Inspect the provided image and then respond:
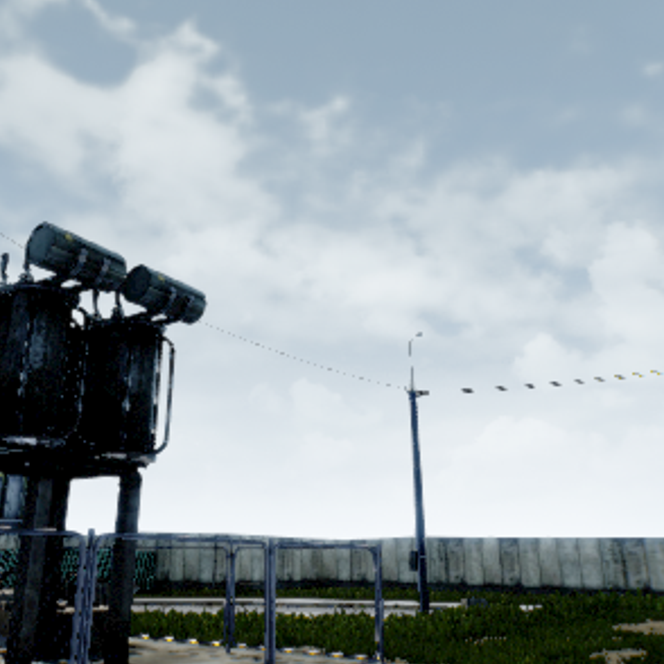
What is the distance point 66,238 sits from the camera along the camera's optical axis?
12564 mm

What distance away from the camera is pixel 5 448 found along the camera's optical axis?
43.3 feet

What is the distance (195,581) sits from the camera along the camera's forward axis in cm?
4499

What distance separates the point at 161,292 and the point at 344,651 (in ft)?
28.6

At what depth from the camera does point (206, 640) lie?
17.8m

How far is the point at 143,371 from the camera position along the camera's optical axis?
1481cm

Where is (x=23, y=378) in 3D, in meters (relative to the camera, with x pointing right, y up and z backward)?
(-5.34, -0.81, -12.09)

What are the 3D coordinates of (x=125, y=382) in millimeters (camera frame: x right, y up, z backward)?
(-4176, -1027, -14212)

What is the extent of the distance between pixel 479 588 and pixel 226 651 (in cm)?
3592

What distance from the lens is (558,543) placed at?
1845 inches

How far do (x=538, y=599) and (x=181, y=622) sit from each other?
80.9 feet

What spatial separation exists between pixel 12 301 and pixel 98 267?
5.60ft

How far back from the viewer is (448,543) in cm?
5037

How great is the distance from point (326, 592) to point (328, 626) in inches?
1029

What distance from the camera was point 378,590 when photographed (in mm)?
14459

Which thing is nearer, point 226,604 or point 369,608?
point 226,604

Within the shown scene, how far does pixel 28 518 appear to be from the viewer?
480 inches

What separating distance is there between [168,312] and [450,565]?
3992 cm

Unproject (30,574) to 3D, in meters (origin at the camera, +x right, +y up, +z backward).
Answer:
(-5.06, -4.05, -11.90)
